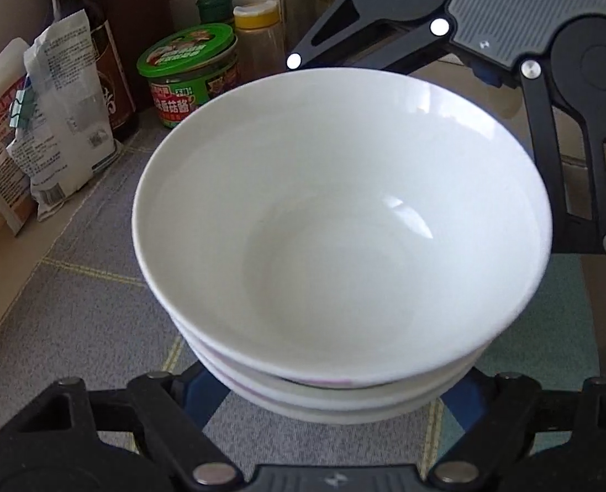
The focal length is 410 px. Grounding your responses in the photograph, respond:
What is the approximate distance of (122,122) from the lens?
39.6cm

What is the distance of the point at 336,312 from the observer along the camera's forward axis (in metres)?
0.13

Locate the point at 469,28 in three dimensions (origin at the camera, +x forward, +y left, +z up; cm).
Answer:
(13.0, -6.1, 8.3)

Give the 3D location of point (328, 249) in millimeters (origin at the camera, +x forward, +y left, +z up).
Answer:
(143, -9, -1)

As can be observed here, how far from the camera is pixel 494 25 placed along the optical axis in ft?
0.41

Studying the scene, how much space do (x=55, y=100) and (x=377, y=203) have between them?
12.57 inches

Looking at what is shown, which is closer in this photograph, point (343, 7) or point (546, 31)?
point (546, 31)

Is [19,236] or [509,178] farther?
[19,236]

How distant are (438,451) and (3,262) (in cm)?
38.1

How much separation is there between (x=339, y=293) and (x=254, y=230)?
36mm

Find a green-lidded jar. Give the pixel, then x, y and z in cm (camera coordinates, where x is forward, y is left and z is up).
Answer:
(189, 72), at (35.1, 10.8, 16.1)

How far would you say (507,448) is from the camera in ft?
0.21

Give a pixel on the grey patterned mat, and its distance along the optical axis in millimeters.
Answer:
[81,304], 271 millimeters

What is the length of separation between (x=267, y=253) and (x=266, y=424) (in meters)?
0.12

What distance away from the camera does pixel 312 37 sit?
0.544 feet

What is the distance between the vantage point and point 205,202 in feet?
0.42

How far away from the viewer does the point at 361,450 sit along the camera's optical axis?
19.3cm

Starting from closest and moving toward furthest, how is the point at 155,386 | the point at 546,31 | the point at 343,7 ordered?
the point at 155,386 < the point at 546,31 < the point at 343,7

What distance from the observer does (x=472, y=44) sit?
0.13 meters
